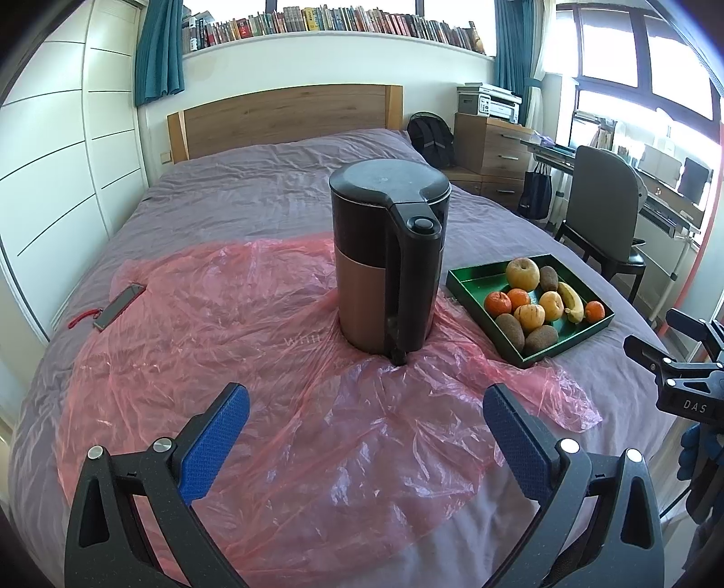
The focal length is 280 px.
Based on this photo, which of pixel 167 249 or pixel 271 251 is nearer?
pixel 271 251

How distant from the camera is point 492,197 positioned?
5.665 ft

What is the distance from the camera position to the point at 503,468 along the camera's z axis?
0.758ft

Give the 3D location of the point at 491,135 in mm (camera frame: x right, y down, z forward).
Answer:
(843, -1119, 1434)

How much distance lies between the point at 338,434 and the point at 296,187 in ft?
3.001

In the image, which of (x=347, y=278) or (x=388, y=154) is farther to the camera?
(x=388, y=154)

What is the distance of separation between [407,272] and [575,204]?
1.301 metres

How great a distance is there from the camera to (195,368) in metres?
0.333

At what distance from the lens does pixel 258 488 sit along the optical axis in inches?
8.74

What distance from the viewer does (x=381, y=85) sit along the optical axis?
1389 millimetres

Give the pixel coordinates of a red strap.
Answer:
(83, 315)

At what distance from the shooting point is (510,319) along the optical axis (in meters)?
0.375

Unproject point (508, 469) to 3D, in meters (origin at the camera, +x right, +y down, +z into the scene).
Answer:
(0.155, 0.175, 0.229)

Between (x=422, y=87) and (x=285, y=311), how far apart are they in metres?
1.943

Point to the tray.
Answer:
(471,289)

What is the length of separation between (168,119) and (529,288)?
6.686 ft

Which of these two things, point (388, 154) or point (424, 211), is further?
point (388, 154)

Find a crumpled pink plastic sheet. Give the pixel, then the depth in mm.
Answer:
(204, 317), 407 mm

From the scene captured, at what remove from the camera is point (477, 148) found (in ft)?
5.113

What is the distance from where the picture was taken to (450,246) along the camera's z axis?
58.5cm
